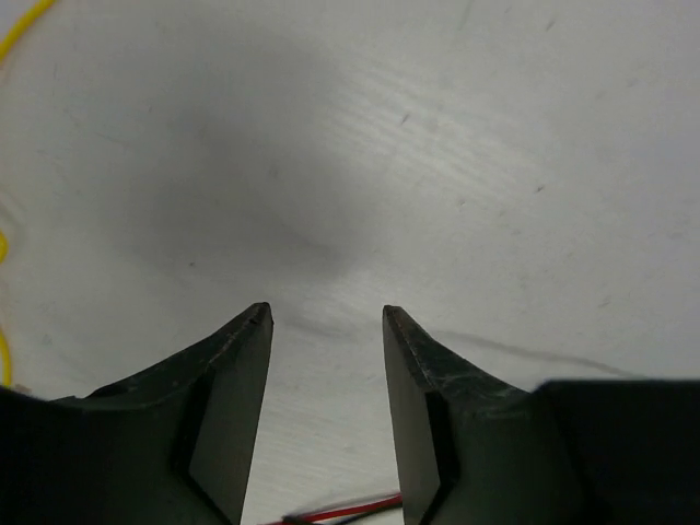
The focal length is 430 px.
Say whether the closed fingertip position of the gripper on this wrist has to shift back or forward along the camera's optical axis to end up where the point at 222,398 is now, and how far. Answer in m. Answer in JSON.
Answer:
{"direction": "back", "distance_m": 0.055}

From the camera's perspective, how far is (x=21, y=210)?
6.60 inches

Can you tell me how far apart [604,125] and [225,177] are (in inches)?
6.12

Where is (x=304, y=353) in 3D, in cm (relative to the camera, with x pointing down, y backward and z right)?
(4.1, -20.0, -1.7)

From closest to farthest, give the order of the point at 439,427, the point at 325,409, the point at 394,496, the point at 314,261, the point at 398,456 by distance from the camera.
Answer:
the point at 439,427 → the point at 398,456 → the point at 314,261 → the point at 325,409 → the point at 394,496

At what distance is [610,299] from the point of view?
0.203 metres

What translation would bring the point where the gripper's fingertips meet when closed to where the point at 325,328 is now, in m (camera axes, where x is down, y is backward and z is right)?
(0.012, -0.047, -0.002)

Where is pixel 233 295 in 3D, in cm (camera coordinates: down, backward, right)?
(1.3, -18.7, -4.7)

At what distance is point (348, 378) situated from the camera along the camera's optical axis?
207 mm

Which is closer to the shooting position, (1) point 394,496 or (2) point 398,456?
(2) point 398,456

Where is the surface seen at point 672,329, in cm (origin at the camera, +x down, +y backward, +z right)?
(3.2, -21.2, 16.5)

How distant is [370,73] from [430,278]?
0.089 meters

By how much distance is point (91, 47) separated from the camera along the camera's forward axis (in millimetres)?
150

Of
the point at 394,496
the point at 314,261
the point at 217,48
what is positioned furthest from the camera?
the point at 394,496

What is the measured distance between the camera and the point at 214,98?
0.159 meters

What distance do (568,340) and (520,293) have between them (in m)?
0.039

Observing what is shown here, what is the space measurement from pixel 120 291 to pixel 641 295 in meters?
0.239

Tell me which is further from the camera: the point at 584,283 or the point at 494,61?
the point at 584,283

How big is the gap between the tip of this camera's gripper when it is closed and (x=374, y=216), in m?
0.052

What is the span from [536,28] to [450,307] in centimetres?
11.7

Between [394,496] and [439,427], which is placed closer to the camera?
[439,427]

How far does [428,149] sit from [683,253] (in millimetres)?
133

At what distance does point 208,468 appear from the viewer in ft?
0.280

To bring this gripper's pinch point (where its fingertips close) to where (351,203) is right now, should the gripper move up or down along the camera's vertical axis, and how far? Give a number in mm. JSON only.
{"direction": "up", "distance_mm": 43}

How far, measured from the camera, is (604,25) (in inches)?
6.36

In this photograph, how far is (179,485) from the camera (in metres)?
0.071

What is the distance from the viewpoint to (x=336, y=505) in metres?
0.235
